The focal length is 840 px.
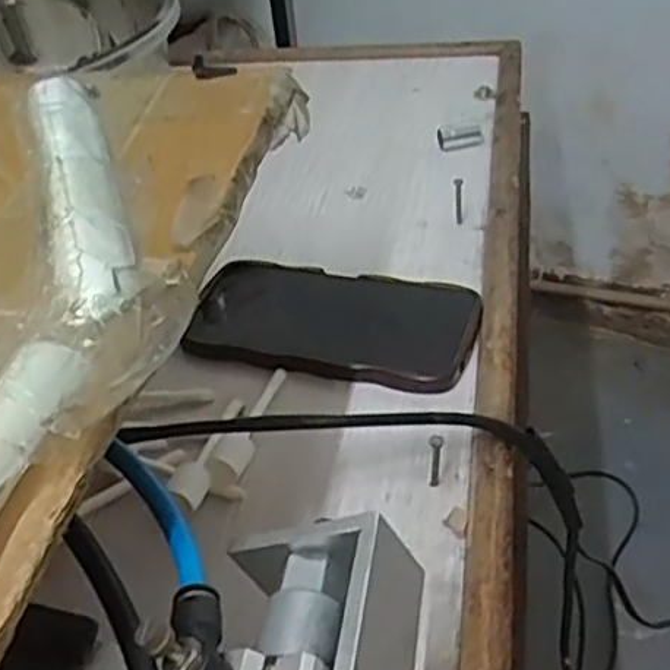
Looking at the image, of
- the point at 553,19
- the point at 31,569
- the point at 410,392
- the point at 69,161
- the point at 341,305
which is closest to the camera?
the point at 31,569

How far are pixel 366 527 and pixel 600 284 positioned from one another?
1.35 m

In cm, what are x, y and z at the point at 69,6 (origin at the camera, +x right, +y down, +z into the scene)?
(-22.0, -27.2, 69.2)

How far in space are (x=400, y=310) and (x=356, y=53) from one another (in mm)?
431

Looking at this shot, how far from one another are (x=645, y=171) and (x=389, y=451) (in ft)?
3.60

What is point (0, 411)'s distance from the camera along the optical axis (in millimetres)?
227

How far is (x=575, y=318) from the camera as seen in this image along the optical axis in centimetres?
156.5

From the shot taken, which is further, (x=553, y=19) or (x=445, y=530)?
(x=553, y=19)

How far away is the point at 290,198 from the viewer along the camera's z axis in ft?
2.02

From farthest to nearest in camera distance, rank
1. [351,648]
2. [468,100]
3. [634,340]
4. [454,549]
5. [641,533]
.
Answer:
[634,340], [641,533], [468,100], [454,549], [351,648]

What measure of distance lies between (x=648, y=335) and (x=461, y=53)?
0.90 metres

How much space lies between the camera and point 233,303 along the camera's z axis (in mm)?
506

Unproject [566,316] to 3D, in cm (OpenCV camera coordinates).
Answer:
(43.3, -3.4, 156.8)

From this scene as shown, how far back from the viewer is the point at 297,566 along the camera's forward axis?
11.12 inches

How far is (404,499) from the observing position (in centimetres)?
39.2

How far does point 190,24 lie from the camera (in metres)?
1.50

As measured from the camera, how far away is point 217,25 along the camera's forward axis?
4.683ft

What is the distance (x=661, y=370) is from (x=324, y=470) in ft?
4.01

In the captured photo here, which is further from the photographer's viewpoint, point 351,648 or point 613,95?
point 613,95

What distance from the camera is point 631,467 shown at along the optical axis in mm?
1302

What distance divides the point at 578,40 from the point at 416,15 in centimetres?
30.4

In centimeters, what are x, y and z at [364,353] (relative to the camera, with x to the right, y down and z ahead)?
(1.6, 1.0, 45.9)

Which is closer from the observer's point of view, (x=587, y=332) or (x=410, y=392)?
(x=410, y=392)
